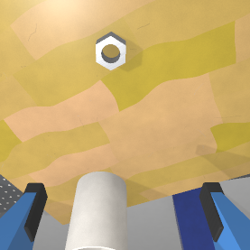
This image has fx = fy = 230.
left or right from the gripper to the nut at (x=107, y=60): left
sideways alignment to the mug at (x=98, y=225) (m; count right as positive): -0.025
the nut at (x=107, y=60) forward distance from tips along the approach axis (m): 0.114
